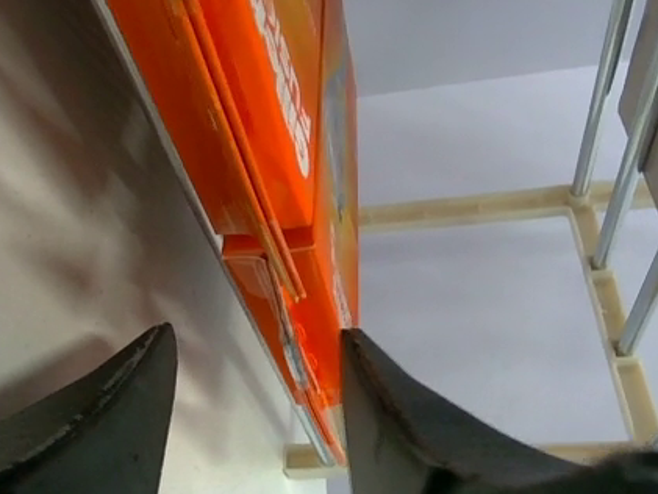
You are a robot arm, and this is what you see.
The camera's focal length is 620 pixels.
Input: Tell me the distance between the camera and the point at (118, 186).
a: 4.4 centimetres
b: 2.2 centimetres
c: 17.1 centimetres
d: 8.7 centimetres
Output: c
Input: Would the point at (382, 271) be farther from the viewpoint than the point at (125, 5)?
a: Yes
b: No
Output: a
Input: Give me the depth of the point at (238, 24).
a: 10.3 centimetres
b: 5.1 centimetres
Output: a
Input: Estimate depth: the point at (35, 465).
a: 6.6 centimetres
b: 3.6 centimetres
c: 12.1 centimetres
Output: a
